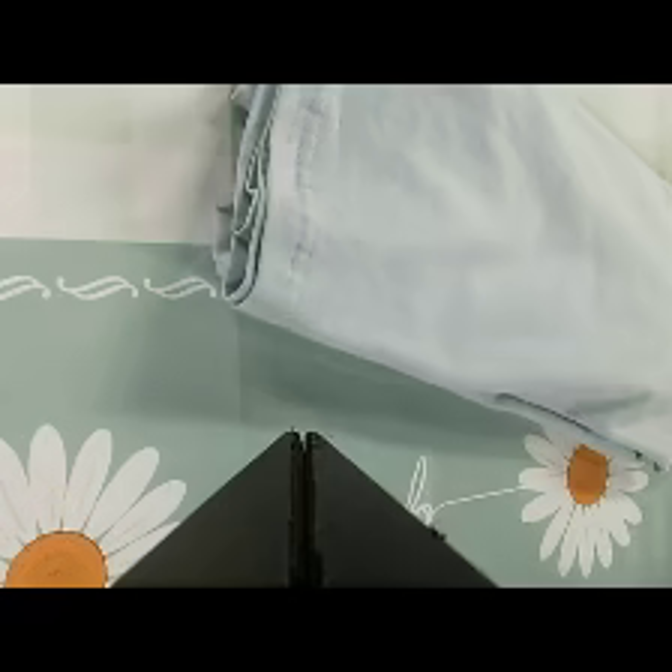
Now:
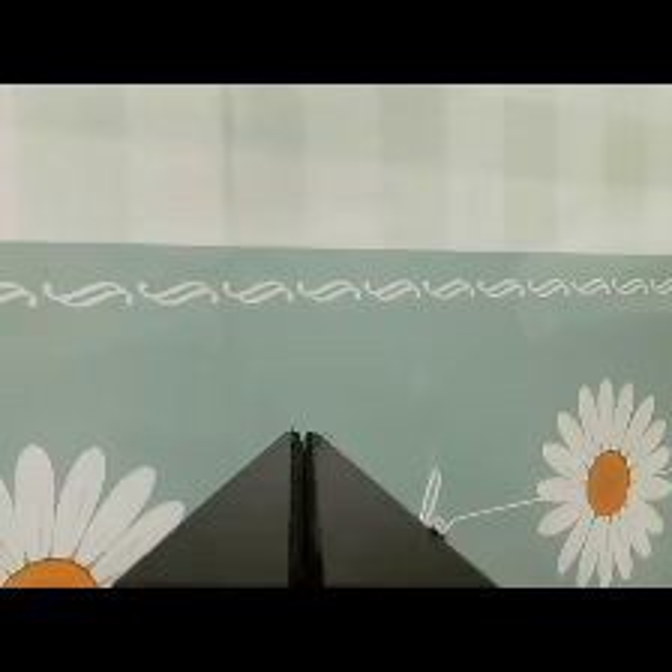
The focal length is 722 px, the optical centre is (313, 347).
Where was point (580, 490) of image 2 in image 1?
[560, 480]
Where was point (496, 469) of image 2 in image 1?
[479, 458]
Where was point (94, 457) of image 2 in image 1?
[103, 438]
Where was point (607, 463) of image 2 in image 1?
[586, 455]
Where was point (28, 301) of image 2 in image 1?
[42, 293]
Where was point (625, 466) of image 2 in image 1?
[604, 458]
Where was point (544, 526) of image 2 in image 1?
[526, 513]
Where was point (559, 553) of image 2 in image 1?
[541, 540]
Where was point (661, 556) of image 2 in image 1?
[640, 546]
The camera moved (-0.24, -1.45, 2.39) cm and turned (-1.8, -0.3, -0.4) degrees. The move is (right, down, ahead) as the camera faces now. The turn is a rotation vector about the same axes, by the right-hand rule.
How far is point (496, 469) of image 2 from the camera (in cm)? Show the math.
Match in image 1: (479, 458)
Lens distortion: small
Corrected for the turn = (479, 458) rotated by (1.8, 0.3, 0.4) degrees = (482, 436)
Parallax in y = 436 − 469 = -33 px
Pixels from centre = 436 − 347 = 89 px
Depth = (focal length × move down − pixels from centre × move ahead) ÷ parallax = (722 × (-1.45) − 89 × 2.39) ÷ (-33) = (-1046.9 − 212.71) ÷ (-33) = -1259.61 ÷ (-33) = 38.2 cm
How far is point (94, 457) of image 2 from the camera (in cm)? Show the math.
Match in image 1: (103, 438)
Lens distortion: small
Corrected for the turn = (103, 438) rotated by (1.8, 0.3, 0.4) degrees = (107, 413)
Parallax in y = 413 − 457 = -44 px
Pixels from centre = 413 − 347 = 66 px
Depth = (focal length × move down − pixels from centre × move ahead) ÷ parallax = (722 × (-1.45) − 66 × 2.39) ÷ (-44) = (-1046.9 − 157.74) ÷ (-44) = -1204.64 ÷ (-44) = 27.4 cm
